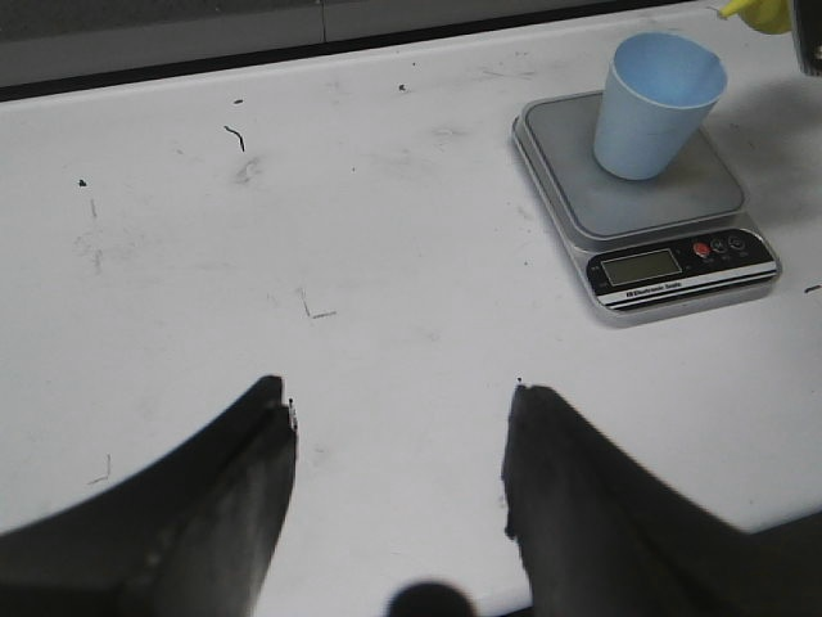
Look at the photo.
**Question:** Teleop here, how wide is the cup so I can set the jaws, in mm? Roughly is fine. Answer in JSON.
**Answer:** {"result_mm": 69}

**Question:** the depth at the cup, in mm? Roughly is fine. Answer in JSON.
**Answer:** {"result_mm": 452}

